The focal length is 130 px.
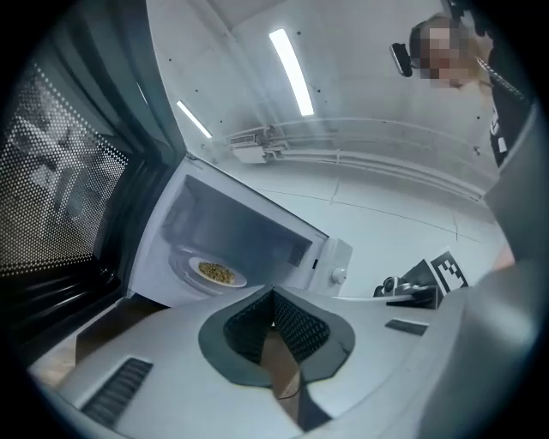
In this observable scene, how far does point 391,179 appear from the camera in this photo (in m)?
1.942

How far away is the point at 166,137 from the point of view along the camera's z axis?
0.101m

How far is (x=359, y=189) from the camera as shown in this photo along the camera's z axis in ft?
7.015

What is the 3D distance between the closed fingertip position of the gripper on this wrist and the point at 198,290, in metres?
0.181

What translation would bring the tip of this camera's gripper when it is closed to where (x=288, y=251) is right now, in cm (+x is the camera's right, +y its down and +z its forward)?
(3.1, 3.6, 22.9)

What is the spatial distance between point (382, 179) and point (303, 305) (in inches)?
116.39

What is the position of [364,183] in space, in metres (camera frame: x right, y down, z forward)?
(1.742, -0.683, 2.143)

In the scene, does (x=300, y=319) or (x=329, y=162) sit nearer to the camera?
(x=300, y=319)

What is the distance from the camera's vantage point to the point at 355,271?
1.691 meters

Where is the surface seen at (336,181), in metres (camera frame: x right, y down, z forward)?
(1.248, -0.745, 2.386)

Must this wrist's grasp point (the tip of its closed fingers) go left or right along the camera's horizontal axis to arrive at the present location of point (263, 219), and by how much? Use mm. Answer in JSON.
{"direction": "left", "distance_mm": 27}

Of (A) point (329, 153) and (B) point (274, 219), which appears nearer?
(B) point (274, 219)

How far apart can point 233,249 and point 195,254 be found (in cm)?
13.5

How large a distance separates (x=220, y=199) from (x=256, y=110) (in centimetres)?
305.0

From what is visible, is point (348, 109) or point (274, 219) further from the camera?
point (348, 109)

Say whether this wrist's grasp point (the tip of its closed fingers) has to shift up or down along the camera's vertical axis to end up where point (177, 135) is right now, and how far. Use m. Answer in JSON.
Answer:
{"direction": "up", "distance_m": 0.151}

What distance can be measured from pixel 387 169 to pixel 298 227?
2.457 meters

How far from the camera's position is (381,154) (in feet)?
6.678

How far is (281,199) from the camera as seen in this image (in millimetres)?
2705

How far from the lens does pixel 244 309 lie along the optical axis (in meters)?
0.067

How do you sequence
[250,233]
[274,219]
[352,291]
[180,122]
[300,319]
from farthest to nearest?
[180,122]
[352,291]
[250,233]
[274,219]
[300,319]

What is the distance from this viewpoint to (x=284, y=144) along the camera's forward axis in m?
2.569

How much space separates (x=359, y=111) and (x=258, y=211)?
2.893 m

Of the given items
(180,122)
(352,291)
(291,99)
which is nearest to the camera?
(352,291)

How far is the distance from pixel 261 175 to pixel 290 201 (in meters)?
1.209

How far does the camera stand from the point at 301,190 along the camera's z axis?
8.555 ft

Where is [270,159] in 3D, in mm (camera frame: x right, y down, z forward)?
(-86, -1471, 3023)
